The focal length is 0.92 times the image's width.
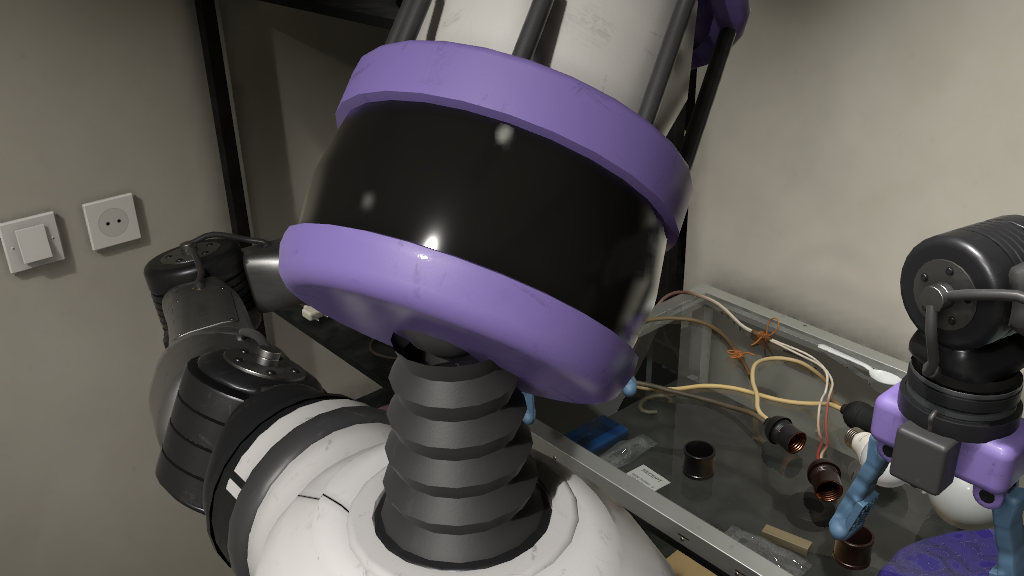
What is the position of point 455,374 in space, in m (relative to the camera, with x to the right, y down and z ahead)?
(-0.022, 0.033, 0.360)

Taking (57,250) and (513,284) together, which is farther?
(57,250)

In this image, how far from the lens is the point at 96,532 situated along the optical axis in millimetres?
1778

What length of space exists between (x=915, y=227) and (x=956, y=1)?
29.6 centimetres

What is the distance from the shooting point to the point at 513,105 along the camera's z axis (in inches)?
12.54

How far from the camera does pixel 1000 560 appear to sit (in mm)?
583

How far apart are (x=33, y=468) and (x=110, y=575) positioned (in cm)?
30.1

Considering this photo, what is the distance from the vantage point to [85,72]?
59.30 inches

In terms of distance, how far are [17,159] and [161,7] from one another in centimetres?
33.6

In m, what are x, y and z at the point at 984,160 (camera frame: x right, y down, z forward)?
(0.589, -0.159, 1.174)

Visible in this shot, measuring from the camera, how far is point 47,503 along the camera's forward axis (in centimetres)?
169.5

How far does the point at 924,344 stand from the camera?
558 millimetres

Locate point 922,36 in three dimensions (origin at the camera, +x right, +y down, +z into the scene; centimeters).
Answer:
(51.7, -31.7, 118.6)

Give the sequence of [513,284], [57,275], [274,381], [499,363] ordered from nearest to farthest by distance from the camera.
[513,284] < [499,363] < [274,381] < [57,275]

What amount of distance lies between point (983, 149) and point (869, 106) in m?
0.16

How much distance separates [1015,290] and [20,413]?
62.44 inches

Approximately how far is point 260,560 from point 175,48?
1.34m

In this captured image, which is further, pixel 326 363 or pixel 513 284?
pixel 326 363

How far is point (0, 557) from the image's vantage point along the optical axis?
1.67m

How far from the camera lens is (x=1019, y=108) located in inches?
44.26

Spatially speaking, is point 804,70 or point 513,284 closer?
point 513,284

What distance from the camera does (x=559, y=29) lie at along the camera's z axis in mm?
345

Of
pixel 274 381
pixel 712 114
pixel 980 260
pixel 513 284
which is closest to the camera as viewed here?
pixel 513 284
